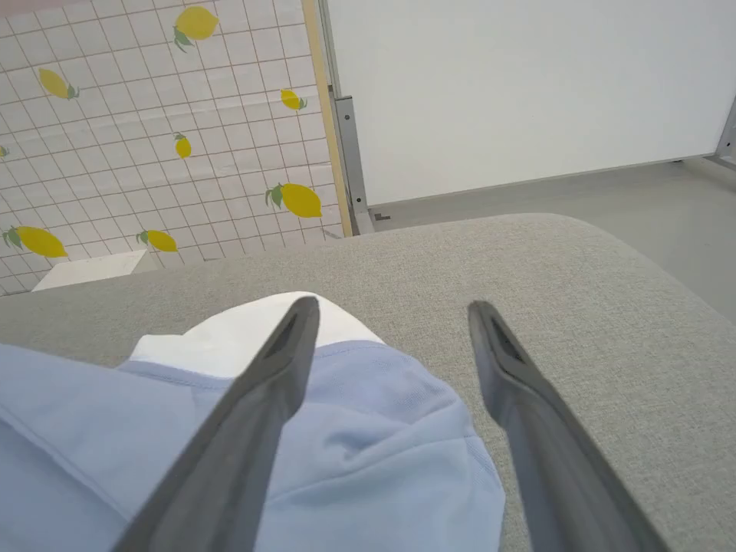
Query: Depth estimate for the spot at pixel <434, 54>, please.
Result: 84.2 cm
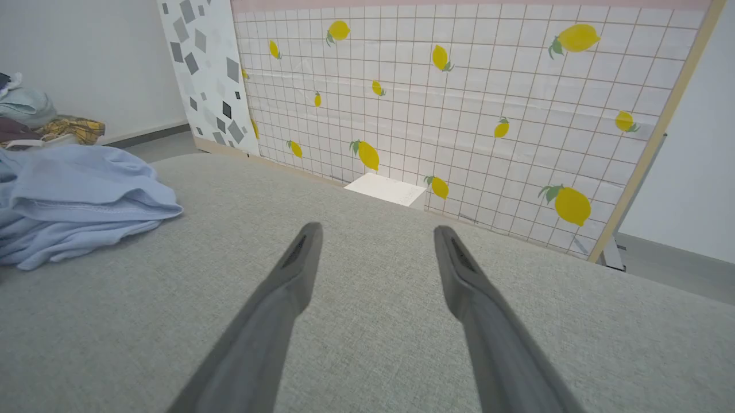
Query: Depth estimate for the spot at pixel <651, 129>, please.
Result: 51.9 cm
